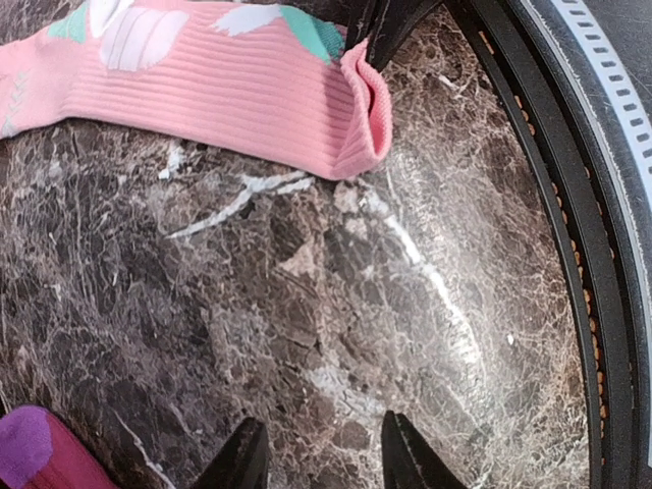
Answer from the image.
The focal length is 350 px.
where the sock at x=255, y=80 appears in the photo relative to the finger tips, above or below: above
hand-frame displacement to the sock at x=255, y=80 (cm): left 3.2, up 9.7, forward 10.5
